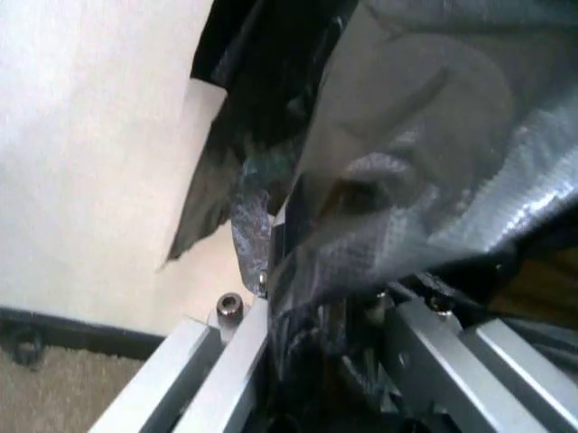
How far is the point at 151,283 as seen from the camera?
42.4 cm

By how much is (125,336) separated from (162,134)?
0.287 metres

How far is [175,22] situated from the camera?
0.260m

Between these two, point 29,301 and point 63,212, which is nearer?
point 63,212

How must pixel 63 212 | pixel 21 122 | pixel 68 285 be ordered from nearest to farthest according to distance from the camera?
pixel 21 122 < pixel 63 212 < pixel 68 285

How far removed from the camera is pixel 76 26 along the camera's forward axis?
0.818 feet

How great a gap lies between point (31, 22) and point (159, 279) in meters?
0.261

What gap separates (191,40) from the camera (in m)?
0.269

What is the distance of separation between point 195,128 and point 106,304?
264mm

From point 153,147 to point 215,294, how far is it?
20.5cm

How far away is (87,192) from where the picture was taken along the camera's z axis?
13.05 inches

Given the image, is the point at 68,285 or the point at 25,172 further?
the point at 68,285

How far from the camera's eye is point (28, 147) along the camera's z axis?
0.295 meters

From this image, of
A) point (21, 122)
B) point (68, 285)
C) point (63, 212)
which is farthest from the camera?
point (68, 285)

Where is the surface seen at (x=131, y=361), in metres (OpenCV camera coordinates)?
(-0.262, 0.179, 0.491)

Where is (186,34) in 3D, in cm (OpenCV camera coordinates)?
(-9.2, -12.7, 26.6)

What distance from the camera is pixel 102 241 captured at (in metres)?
0.370

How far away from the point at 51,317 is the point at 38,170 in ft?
0.662

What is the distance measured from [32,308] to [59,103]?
0.856ft

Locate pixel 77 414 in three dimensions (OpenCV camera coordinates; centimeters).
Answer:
(-30.1, 21.0, 41.8)

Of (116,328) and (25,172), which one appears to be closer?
(25,172)

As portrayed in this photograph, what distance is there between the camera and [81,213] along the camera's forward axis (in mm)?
344

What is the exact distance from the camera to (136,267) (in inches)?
15.85
